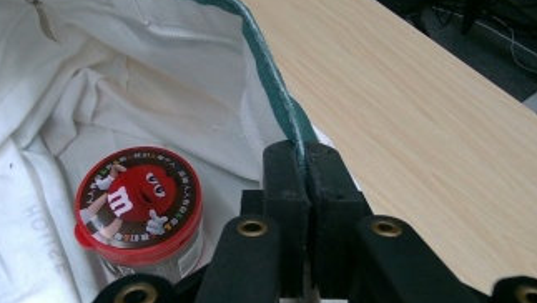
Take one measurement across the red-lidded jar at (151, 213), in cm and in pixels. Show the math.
Real span ≈ 6.1 cm
Edge pixels: (75, 213), (200, 213)
Span in the image = 200 - 75 = 125 px
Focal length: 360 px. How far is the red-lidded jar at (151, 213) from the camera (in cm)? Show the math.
Depth = focal length * real span / span in the image = 360 * 6.1 / 125 = 17.6 cm
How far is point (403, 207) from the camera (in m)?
0.29
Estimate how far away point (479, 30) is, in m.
1.60
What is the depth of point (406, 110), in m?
0.36
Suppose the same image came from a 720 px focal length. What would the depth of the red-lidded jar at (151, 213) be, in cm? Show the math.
Depth = focal length * real span / span in the image = 720 * 6.1 / 125 = 35.1 cm
